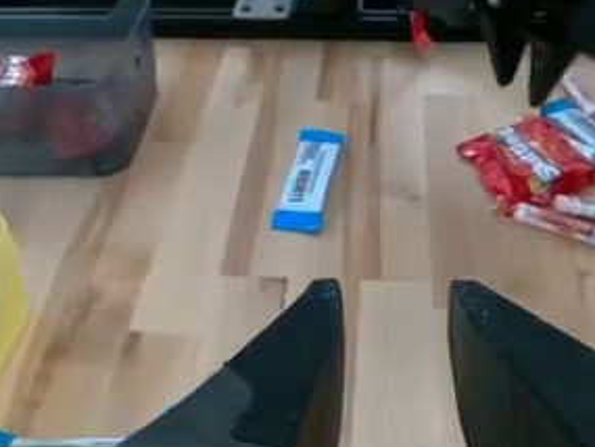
[request] how far away is the spot at pixel [80, 159] from the camera in this shot
[reply] 48.4 centimetres
[request] what is distance of the spot at pixel [103, 193] to the camera
[reply] 48.2 centimetres
[request] Please tell me the depth of the spot at pixel [324, 437] as seen from the camera.
[reply] 8.1 centimetres
[request] How far does the camera sit from the spot at pixel [406, 151]?
[reply] 49.5 centimetres
[request] Camera-wise, the spot at pixel [297, 178] or the spot at pixel [99, 36], which is closer?
[reply] the spot at pixel [297, 178]
[request] i need the depth for the spot at pixel [431, 262]
[reply] 41.9 centimetres
